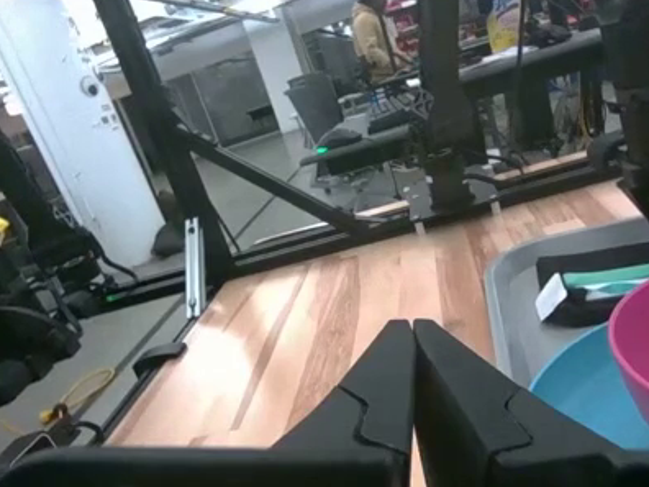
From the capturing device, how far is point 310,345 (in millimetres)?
542

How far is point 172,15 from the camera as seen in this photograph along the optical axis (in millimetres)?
4764

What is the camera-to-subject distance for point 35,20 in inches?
147.12

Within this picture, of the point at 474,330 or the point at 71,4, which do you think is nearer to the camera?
the point at 474,330

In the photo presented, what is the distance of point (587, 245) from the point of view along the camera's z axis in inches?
20.12

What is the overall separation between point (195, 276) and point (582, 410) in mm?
567

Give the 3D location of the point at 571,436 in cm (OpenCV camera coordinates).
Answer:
(2.8, 2.2, 5.8)

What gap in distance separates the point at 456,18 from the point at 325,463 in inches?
25.72

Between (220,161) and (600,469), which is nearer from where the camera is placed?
(600,469)

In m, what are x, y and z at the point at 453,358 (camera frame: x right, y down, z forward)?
(0.021, 0.018, 0.083)

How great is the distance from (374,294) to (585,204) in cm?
29.7

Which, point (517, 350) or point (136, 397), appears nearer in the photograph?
point (517, 350)

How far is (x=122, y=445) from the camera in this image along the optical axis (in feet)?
1.58

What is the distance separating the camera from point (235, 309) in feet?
2.33

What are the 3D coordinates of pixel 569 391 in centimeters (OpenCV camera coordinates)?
(14.9, 9.0, 31.3)

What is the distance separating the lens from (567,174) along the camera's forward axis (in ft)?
2.38

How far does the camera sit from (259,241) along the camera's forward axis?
0.93 meters

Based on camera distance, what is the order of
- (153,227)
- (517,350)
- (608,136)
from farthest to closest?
(153,227), (608,136), (517,350)

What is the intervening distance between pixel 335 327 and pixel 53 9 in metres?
4.08

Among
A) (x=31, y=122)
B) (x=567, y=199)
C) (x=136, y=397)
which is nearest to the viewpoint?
(x=136, y=397)

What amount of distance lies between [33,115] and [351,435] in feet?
14.37

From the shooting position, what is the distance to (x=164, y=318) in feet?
2.45

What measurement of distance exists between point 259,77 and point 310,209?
14.638 ft
